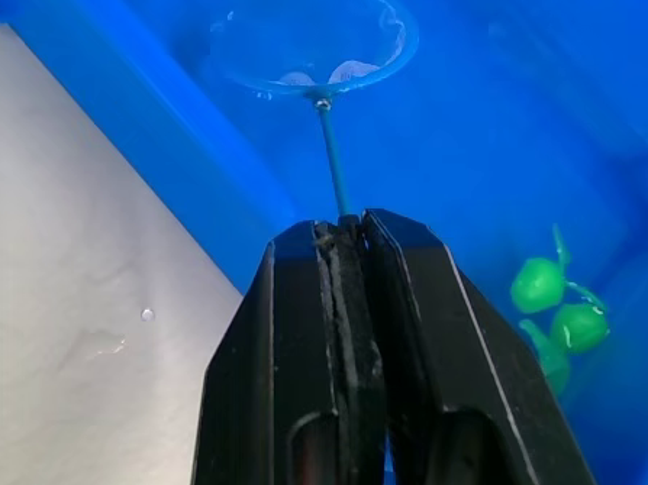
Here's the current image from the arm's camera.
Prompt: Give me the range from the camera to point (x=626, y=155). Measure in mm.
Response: Roughly 262 mm from the viewpoint.

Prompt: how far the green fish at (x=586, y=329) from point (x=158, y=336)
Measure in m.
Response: I get 0.156 m.

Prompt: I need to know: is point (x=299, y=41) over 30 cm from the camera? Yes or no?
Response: No

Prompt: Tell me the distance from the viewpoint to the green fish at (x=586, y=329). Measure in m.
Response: 0.218 m or so.

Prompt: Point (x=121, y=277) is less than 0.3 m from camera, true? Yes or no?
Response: Yes

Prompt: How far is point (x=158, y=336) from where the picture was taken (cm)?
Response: 19.3 cm, roughly.

